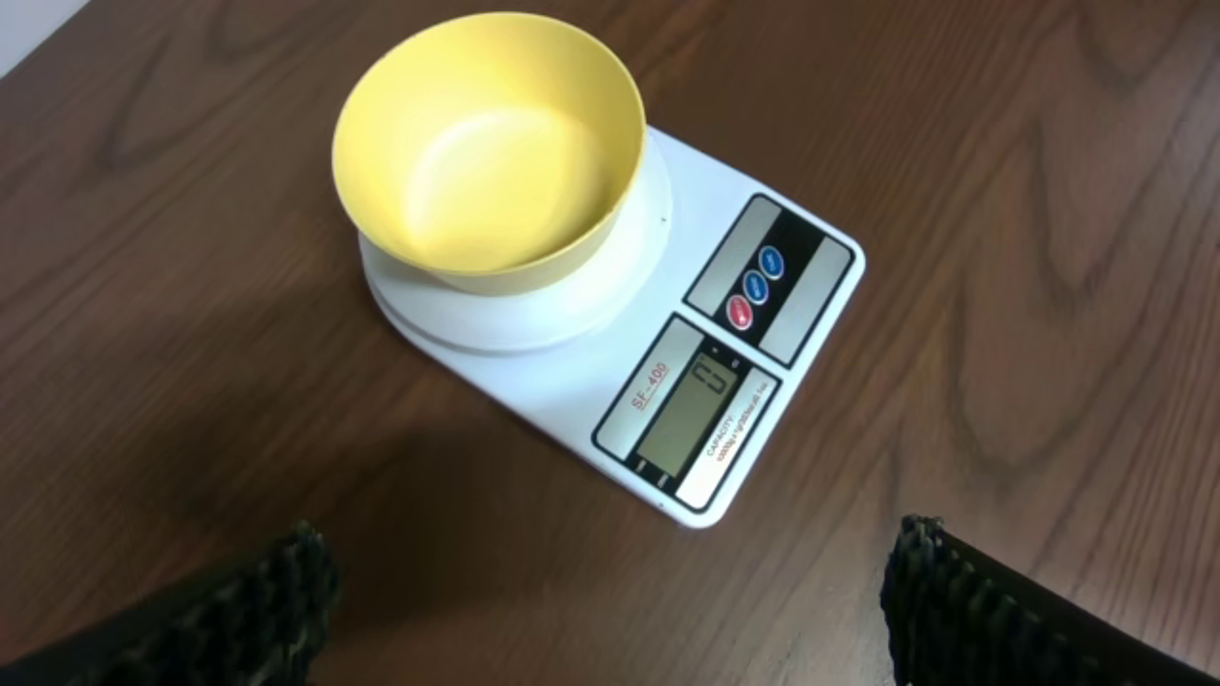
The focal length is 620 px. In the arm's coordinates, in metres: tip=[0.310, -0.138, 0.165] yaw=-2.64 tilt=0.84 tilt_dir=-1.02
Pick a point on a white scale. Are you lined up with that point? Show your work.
White scale: at (645, 359)
Where the gripper would land if lowered vertically: (637, 583)
Error right in the picture ≈ 0.004 m
Error up in the picture ≈ 0.089 m
Picture right, in the arm's axes = (cos(yaw), sin(yaw)) = (cos(-2.64), sin(-2.64)) = (-0.877, -0.481)
Picture up, in the arm's axes = (-sin(yaw), cos(yaw)) = (0.481, -0.877)
Move = error right · picture right + error up · picture up = 0.004 · (-0.877, -0.481) + 0.089 · (0.481, -0.877) = (0.039, -0.080) m
Target = tip + move = (0.310, -0.138) + (0.039, -0.080) = (0.349, -0.218) m
Distance to move = √(0.039² + (-0.080)²) = 0.089 m
Lined up (within 0.02 m)? 0.089 ≥ 0.02, so no
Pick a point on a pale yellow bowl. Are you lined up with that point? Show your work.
Pale yellow bowl: at (488, 132)
Where the gripper would land if lowered vertically: (637, 583)
Error right in the picture ≈ -0.065 m
Error up in the picture ≈ 0.190 m
Picture right, in the arm's axes = (cos(yaw), sin(yaw)) = (cos(-2.64), sin(-2.64)) = (-0.877, -0.481)
Picture up, in the arm's axes = (-sin(yaw), cos(yaw)) = (0.481, -0.877)
Move = error right · picture right + error up · picture up = -0.065 · (-0.877, -0.481) + 0.190 · (0.481, -0.877) = (0.148, -0.135) m
Target = tip + move = (0.310, -0.138) + (0.148, -0.135) = (0.458, -0.273) m
Distance to move = √(0.148² + (-0.135)²) = 0.200 m
Lined up (within 0.02 m)? 0.200 ≥ 0.02, so no
